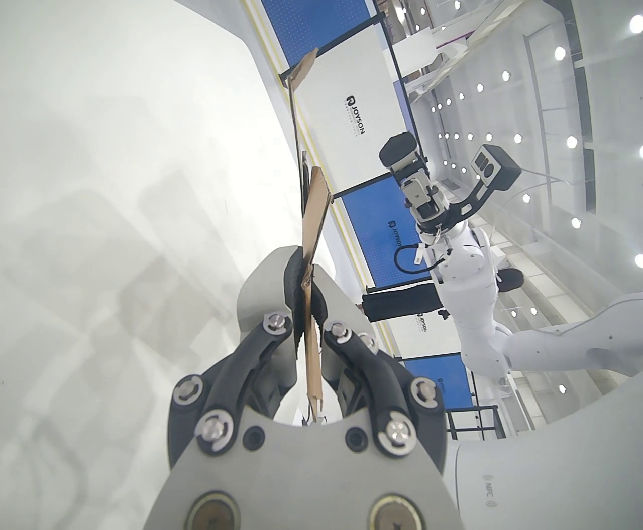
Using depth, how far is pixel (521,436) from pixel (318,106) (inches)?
120.3 inches
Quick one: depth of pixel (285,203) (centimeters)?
49.7 centimeters
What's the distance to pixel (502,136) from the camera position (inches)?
210.3 inches
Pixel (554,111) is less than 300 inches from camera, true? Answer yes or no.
yes
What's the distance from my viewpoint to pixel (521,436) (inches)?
12.7 inches
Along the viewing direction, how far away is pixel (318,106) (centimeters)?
258.8 centimeters
